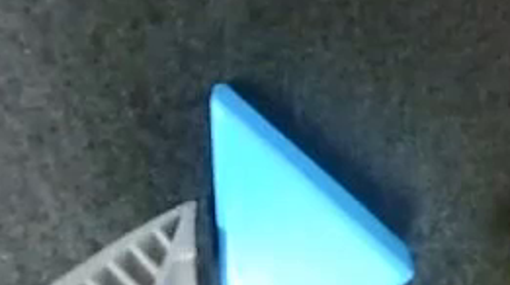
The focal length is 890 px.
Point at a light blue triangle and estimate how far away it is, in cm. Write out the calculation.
Pixel: (284, 254)
Edge pixels: (217, 256), (405, 245)
Size in pixels = √((405 - 217)² + (256 - 245)²) = 188 px
Real size ≈ 2.4 cm
Distance from the camera = focal length × real size / size in pixels = 890 × 2.4 / 188 = 11.4 cm
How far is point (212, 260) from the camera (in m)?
0.120
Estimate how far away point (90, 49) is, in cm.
11.2
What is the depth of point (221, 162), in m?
0.109
